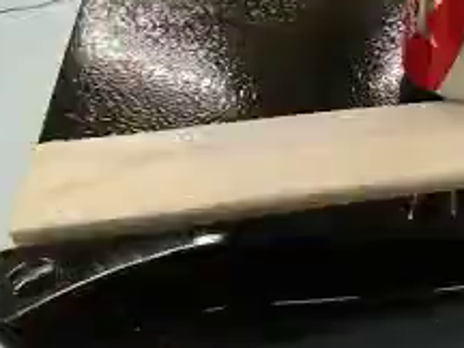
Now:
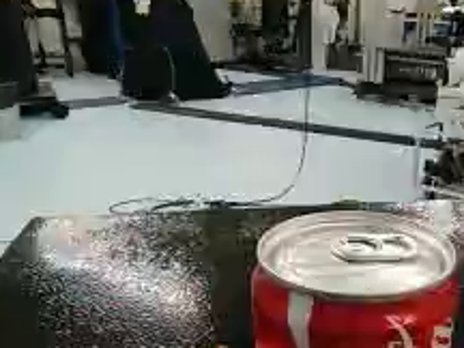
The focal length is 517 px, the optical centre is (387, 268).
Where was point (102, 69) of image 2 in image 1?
out of view
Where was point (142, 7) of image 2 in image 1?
out of view
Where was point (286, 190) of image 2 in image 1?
out of view
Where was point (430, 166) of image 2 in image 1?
out of view
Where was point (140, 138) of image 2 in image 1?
out of view
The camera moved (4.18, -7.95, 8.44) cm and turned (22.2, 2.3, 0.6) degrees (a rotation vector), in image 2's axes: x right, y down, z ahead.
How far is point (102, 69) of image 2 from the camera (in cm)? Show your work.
Same point in image 1: out of view, so can't triangulate
Depth by eye ≈ 644.1 cm
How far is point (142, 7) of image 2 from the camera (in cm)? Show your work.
Same point in image 1: out of view, so can't triangulate
Depth by eye ≈ 588.0 cm
